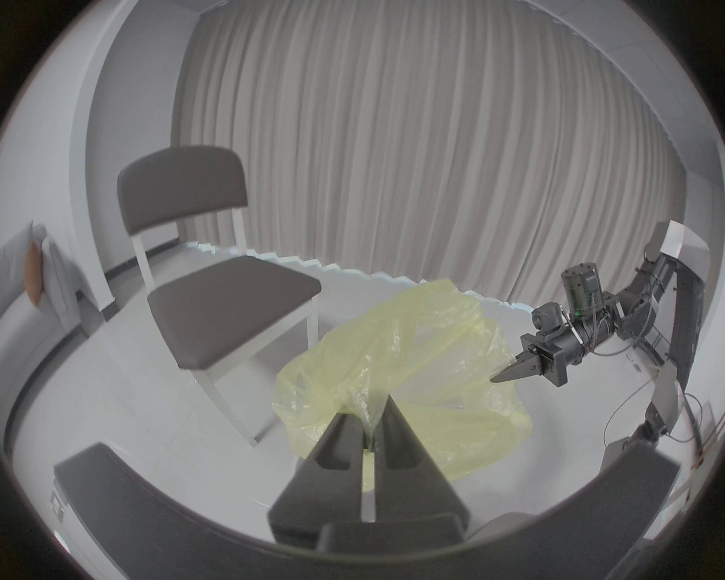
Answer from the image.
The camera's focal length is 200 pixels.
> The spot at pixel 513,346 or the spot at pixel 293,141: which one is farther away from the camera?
the spot at pixel 293,141
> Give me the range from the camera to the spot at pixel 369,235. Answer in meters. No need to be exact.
1.4 m
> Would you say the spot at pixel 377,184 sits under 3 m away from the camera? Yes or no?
yes
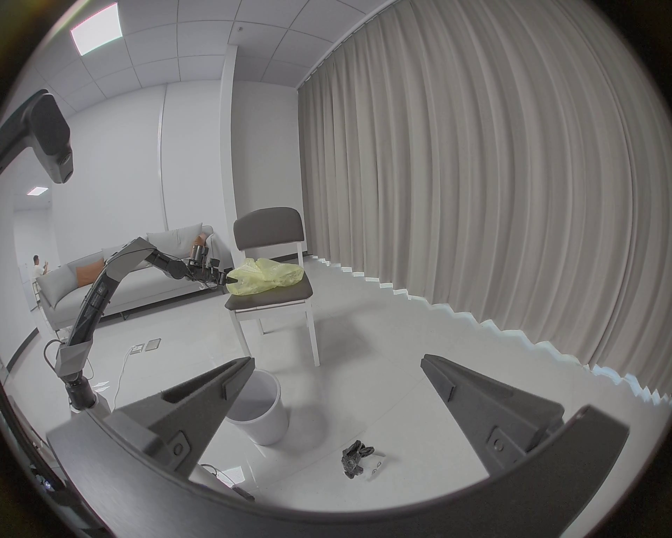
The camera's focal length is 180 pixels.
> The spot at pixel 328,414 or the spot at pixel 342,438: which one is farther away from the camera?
the spot at pixel 328,414
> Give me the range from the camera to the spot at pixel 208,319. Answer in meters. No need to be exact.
1.3 m
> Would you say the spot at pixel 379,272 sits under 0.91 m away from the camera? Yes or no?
no
